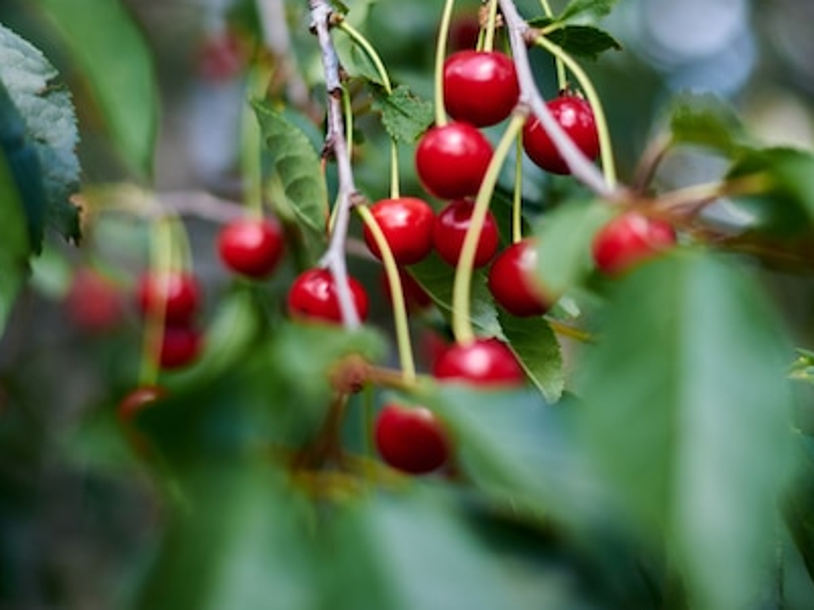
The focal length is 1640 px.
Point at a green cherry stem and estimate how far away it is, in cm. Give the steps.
Location: (475, 232)
Edge pixels: (454, 340), (519, 108)
Apparent size = sqrt((519 - 454)^2 + (340 - 108)^2) = 241 px
Physical size: about 4.6 cm
Distance from the camera = focal length * physical size / apparent size = 1640 * 4.6 / 241 = 31.3 cm
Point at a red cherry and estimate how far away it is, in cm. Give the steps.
Location: (629, 242)
Edge pixels: (593, 257), (670, 224)
Apparent size = sqrt((670 - 593)^2 + (257 - 224)^2) = 84 px
Physical size: about 1.6 cm
Distance from the camera = focal length * physical size / apparent size = 1640 * 1.6 / 84 = 31.2 cm
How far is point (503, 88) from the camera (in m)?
0.376
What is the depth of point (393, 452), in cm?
32.2
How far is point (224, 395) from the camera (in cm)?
28.7
